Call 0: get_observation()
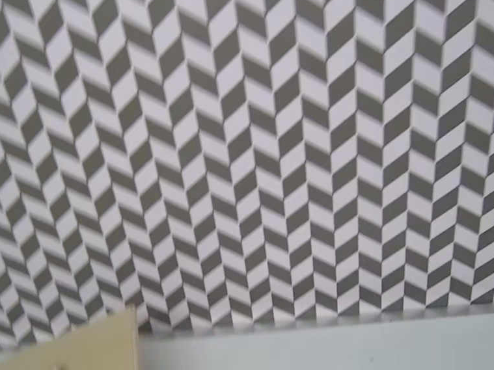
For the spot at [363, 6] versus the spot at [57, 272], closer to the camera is the spot at [363, 6].
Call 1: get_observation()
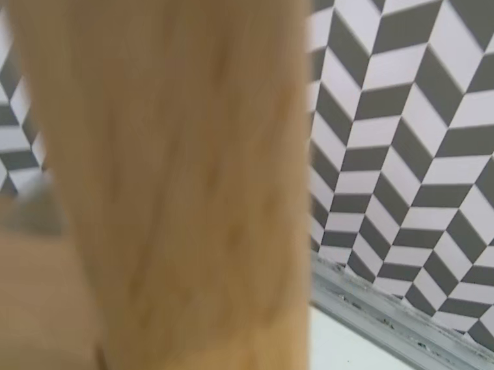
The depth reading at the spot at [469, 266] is 331 mm.
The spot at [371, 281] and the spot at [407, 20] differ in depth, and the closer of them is the spot at [407, 20].
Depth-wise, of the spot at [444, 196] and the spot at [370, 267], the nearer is the spot at [444, 196].
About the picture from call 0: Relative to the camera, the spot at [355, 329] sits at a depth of 457 mm.
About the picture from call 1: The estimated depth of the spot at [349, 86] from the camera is 288 mm.
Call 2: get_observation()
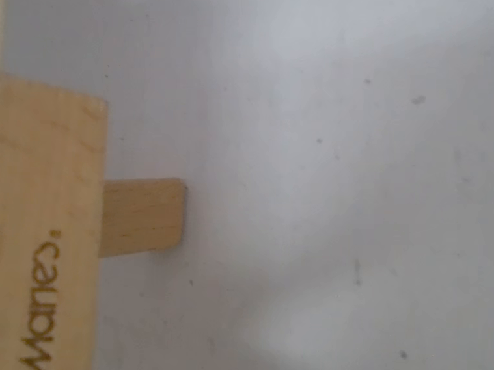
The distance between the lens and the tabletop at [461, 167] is 98 mm.
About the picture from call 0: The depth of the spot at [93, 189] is 448 mm.
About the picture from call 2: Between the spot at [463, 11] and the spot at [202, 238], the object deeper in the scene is the spot at [202, 238].
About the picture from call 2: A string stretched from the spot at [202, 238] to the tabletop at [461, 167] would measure 67 mm.
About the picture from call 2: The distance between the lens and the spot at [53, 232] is 75 mm.
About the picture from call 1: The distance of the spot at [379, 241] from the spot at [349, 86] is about 132 mm.
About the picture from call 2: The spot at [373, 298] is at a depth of 103 mm.
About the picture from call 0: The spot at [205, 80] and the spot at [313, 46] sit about 97 mm from each other.
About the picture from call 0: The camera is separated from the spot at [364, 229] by 459 mm.
